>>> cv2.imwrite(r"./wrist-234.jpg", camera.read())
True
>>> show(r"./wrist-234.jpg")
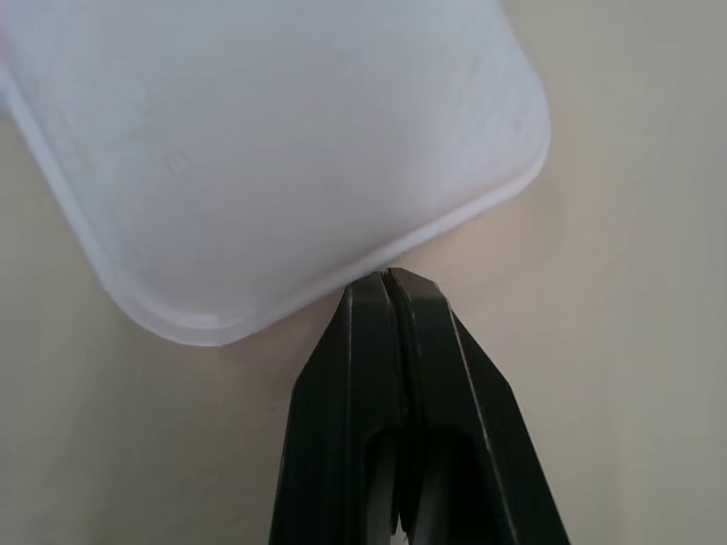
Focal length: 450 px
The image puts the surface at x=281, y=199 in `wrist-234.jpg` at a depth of 89 millimetres.
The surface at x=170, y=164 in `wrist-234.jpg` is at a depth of 88 millimetres.
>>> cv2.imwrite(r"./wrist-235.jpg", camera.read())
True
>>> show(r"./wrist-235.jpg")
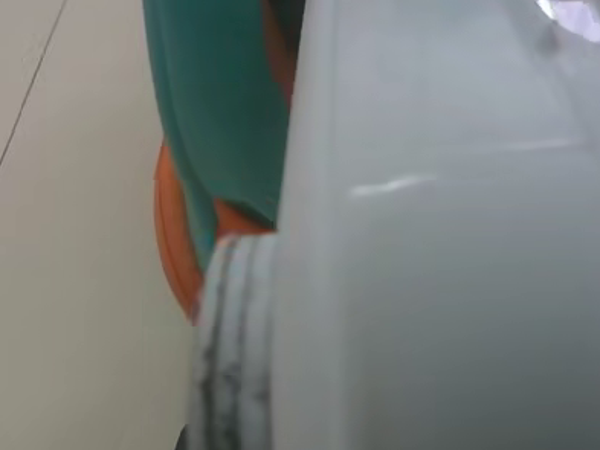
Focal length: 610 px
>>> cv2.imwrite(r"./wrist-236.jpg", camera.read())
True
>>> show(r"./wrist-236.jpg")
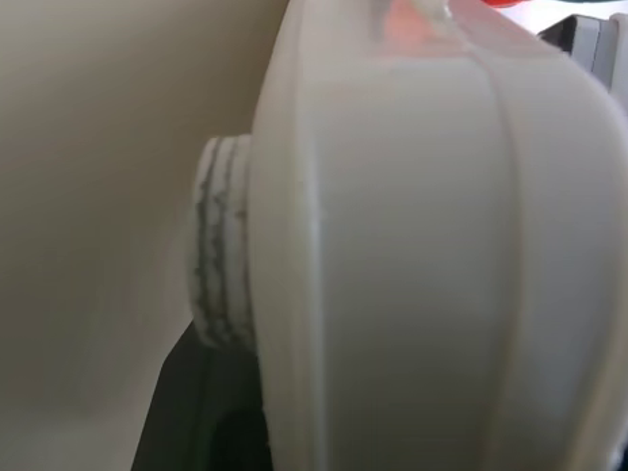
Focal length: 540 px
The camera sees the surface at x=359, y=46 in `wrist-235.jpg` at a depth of 78 millimetres.
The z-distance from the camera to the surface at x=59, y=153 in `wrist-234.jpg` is 87 millimetres.
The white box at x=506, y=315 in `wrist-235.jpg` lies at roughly 53 millimetres from the camera.
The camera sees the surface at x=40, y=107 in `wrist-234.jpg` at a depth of 88 millimetres.
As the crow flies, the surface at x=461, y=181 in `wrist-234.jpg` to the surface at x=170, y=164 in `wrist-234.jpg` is 60 millimetres.
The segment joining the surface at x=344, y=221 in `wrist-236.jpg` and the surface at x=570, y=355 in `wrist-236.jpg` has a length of 26 millimetres.
